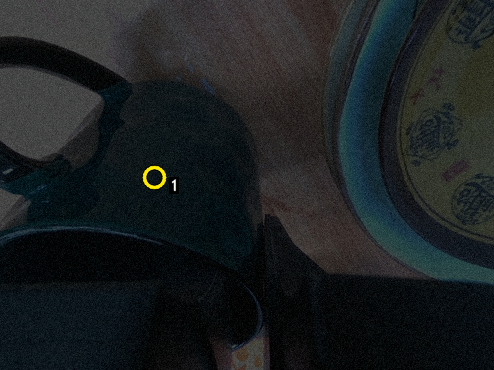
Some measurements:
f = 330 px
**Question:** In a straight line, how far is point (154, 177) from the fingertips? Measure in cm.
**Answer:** Around 6.4 cm to point (154, 177).

